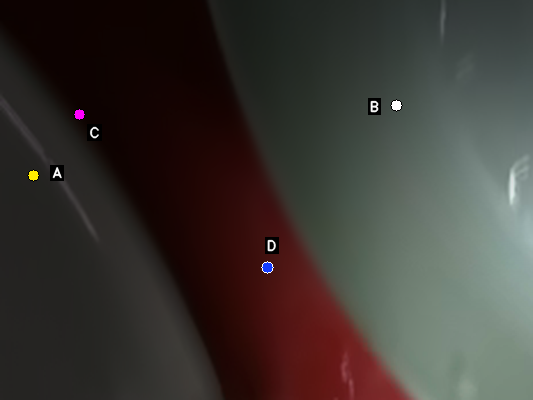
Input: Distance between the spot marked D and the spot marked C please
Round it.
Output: ~1 inch
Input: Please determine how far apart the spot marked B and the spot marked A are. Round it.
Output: ~2 inches
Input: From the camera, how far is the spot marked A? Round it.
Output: ~4 inches
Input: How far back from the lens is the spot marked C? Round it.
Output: ~3 inches
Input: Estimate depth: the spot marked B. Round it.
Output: ~3 inches
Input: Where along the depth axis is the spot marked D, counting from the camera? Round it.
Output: ~4 inches
